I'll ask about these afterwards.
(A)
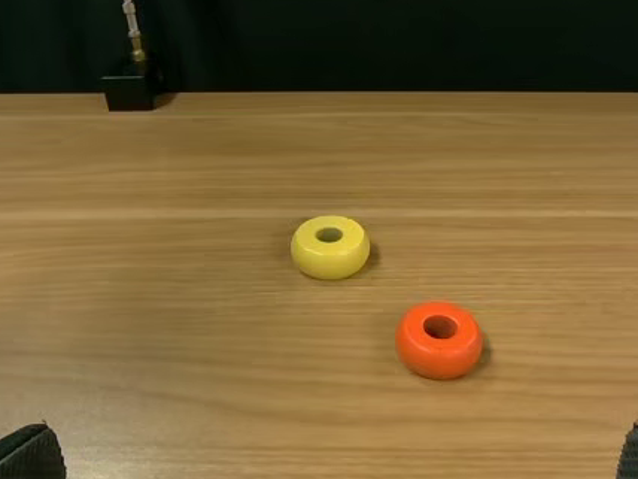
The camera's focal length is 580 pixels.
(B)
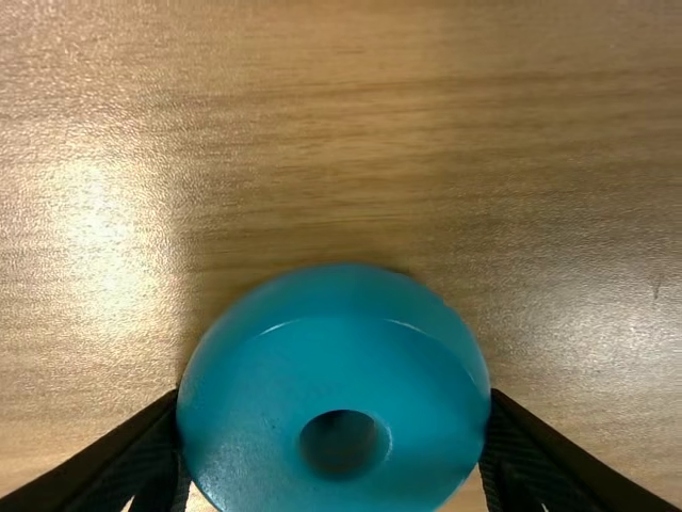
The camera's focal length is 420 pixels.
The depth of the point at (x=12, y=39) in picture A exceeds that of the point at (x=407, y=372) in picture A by 43.0 cm.
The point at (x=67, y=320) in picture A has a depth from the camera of 33.6 cm.
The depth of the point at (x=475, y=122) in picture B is 7.8 cm.
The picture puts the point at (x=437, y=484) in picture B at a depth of 8.1 cm.
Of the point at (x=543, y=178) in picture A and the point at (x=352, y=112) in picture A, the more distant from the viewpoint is the point at (x=352, y=112) in picture A.
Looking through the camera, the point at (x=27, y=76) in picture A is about 74.9 cm away.
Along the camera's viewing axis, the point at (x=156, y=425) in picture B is 7.3 cm out.
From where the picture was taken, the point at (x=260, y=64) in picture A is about 71.7 cm away.
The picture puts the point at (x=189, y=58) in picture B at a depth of 7.0 cm.
